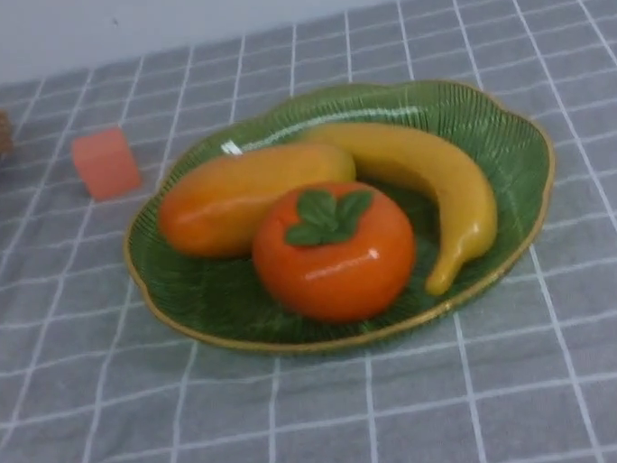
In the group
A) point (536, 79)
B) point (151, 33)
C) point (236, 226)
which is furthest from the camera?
point (151, 33)

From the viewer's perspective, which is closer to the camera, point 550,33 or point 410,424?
point 410,424

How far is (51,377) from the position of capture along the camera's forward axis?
464 millimetres

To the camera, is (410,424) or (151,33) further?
(151,33)

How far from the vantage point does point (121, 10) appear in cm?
76.7

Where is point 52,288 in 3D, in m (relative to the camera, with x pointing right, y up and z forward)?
(-0.161, -0.036, 0.530)

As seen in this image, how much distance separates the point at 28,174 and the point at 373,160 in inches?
11.83

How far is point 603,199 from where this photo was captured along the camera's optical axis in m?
0.460

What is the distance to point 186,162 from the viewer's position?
53.2 cm

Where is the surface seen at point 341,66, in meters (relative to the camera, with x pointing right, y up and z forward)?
(0.027, 0.134, 0.667)

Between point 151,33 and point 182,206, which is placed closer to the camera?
point 182,206

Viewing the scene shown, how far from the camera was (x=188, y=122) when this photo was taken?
657mm

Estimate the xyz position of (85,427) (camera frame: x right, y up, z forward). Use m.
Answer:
(-0.114, -0.100, 0.426)

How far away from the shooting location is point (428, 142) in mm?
481

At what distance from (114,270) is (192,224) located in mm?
88

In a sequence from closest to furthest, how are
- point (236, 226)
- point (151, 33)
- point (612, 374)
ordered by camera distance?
point (612, 374) < point (236, 226) < point (151, 33)

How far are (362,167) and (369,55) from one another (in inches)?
7.67

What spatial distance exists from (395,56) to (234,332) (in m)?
0.309

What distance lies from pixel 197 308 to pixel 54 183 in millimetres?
228

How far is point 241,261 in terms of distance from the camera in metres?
0.494

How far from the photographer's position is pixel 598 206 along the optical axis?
455 mm

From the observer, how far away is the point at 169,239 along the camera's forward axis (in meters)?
0.473

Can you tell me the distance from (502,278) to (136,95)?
40.6 cm
